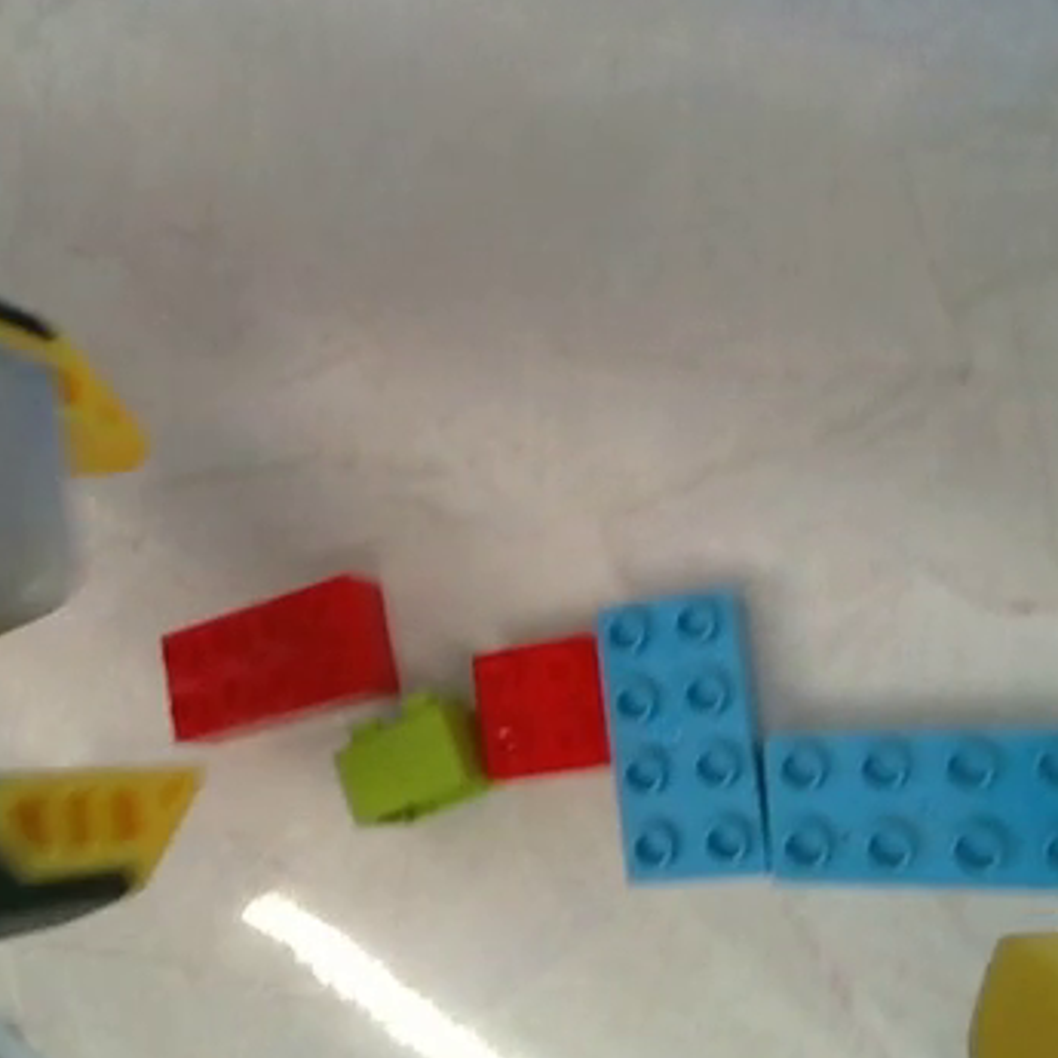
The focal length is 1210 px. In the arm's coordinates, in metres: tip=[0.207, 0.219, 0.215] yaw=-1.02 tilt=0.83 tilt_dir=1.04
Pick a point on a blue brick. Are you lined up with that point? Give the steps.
Blue brick: pixel (933, 808)
Spot straight below the gripper: (783, 902)
Gap right in the picture ≈ 0.034 m
Gap up in the picture ≈ 0.019 m
Picture right, in the arm's axes = (cos(yaw), sin(yaw)) = (cos(-1.02), sin(-1.02)) = (0.523, -0.852)
Picture up, in the arm's axes = (-sin(yaw), cos(yaw)) = (0.852, 0.523)
Move = gap right · picture right + gap up · picture up = 0.034 · (0.523, -0.852) + 0.019 · (0.852, 0.523) = (0.034, -0.019) m
Target = tip + move = (0.207, 0.219) + (0.034, -0.019) = (0.241, 0.200) m
Distance to move = √(0.034² + (-0.019)²) = 0.039 m
Lined up (within 0.02 m)? 0.039 ≥ 0.02, so no
